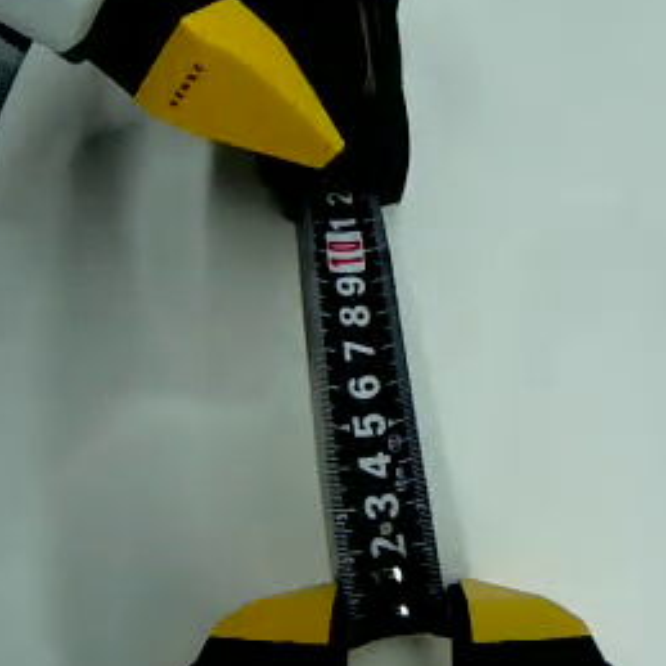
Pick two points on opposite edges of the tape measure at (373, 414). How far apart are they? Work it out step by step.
Physical size ~ 2.3 cm
Opposite edges: (316, 422), (413, 410)
Size in the image = sqrt((413 - 316)**2 + (422 - 410)**2) = 98 px
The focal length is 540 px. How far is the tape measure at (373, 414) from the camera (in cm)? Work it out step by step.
Depth = focal length * physical size / size in the image = 540 * 2.3 / 98 = 12.7 cm
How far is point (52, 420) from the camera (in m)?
0.146
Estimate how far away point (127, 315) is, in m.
0.158
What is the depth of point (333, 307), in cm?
14.0
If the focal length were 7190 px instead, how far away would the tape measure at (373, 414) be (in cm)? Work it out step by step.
Depth = focal length * physical size / size in the image = 7190 * 2.3 / 98 = 168.7 cm
